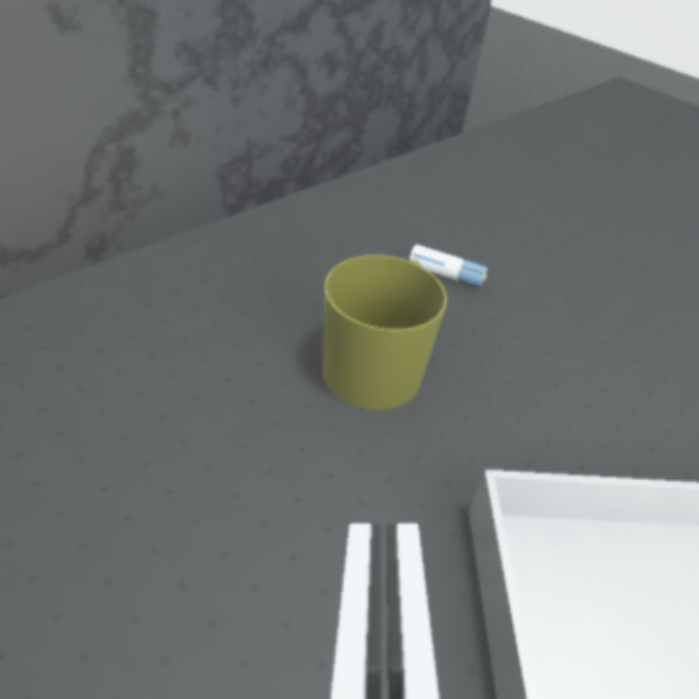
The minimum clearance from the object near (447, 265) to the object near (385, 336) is 70 mm.
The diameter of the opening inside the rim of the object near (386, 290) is 75 mm.
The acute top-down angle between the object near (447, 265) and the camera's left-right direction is 23 degrees.
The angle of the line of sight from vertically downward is 47 degrees.
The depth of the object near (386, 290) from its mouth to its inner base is 68 mm.
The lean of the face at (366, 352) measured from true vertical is 3 degrees.
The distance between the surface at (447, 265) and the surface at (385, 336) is 181 mm.
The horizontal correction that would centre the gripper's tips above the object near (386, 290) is 246 mm.
